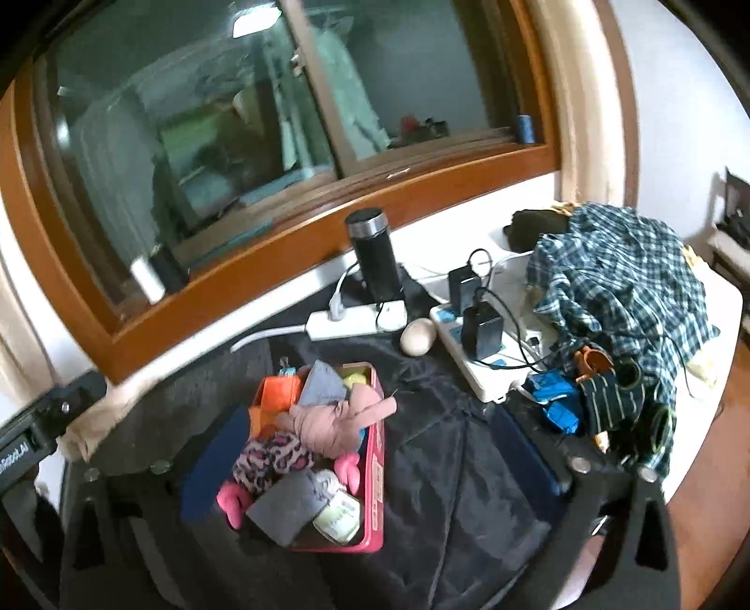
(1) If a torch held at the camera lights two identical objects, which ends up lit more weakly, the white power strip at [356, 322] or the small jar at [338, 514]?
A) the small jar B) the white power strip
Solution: B)
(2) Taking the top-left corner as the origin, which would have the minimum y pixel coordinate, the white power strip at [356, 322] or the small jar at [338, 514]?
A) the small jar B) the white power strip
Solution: B)
